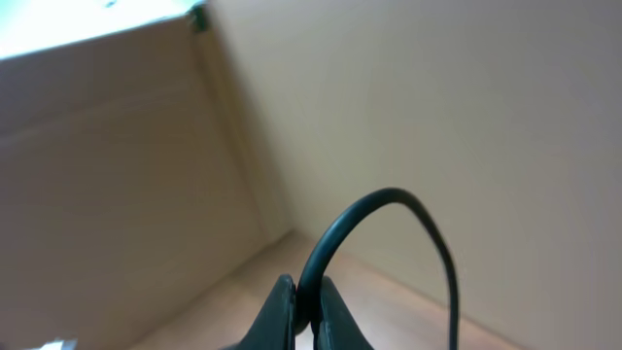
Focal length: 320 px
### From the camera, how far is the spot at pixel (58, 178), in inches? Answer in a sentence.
It's about 26.8 inches away.

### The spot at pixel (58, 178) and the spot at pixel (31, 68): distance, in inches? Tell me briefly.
Best guess: 8.9 inches.

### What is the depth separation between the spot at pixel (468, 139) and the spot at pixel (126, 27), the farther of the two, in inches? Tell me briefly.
Roughly 8.4 inches.

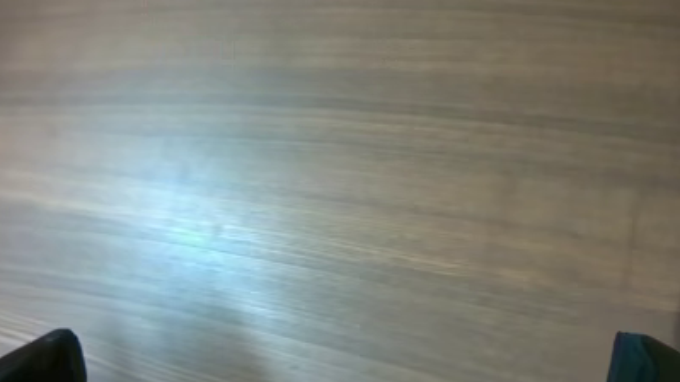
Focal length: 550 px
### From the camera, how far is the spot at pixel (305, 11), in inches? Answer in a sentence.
It's about 25.3 inches away.

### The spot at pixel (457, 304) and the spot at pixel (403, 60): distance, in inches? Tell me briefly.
Best guess: 10.2 inches.

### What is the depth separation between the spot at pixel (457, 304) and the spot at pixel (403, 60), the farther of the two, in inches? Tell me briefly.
Roughly 4.3 inches.

